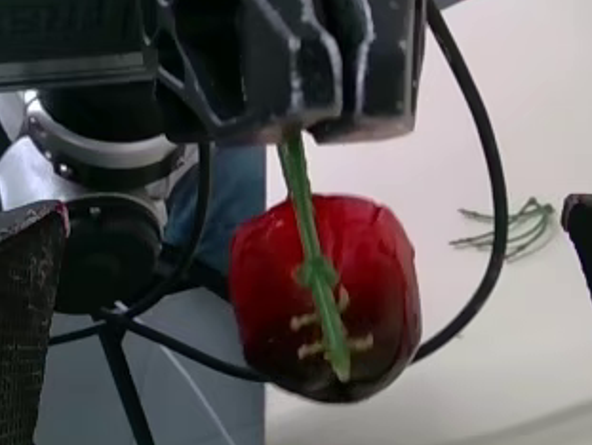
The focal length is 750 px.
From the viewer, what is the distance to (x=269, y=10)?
0.248 ft

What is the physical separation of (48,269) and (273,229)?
3.0cm

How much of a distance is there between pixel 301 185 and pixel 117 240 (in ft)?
0.731

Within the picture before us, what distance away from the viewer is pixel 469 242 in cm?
40.8

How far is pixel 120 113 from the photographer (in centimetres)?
27.8

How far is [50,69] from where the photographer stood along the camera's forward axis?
137 mm

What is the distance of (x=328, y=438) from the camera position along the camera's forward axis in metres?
0.354

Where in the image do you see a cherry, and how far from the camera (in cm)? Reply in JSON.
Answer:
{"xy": [324, 297], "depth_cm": 10.0}

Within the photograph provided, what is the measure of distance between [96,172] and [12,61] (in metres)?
0.159

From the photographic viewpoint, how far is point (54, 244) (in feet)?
0.314

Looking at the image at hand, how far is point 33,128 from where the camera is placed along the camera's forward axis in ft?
0.950

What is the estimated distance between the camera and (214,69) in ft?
0.309

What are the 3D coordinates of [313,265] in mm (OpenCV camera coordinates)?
(2, 5, 98)

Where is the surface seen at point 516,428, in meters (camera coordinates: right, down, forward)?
(0.089, 0.083, 0.313)
